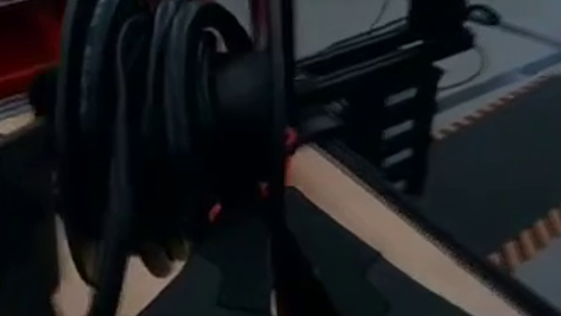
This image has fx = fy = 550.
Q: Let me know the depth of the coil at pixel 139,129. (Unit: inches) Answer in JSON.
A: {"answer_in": 4.2}
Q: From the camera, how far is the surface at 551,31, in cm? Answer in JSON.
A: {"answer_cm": 252.3}
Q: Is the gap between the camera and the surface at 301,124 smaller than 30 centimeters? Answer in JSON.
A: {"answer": false}
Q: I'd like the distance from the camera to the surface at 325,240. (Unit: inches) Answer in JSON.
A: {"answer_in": 3.2}
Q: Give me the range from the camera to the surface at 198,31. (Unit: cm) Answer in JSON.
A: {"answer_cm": 11.2}
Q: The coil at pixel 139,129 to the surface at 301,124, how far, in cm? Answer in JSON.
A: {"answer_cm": 45.0}
